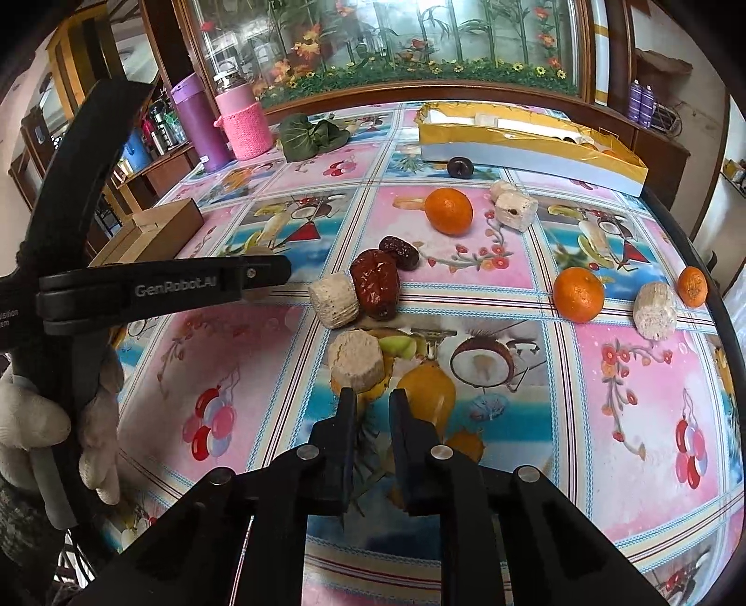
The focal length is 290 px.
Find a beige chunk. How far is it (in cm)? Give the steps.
Pixel: (355, 358)
Endpoints: (350, 330), (361, 392)
Size in pixels = √((361 − 350)² + (392 − 330)²) = 63 px
Actual size ≈ 3.2 cm
Depth = focal length × actual size / size in pixels = 290 × 3.2 / 63 = 14.7 cm
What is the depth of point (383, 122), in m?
0.409
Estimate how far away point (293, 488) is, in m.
0.063
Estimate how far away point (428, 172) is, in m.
0.267
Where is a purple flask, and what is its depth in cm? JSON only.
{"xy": [205, 137], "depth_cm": 40.2}
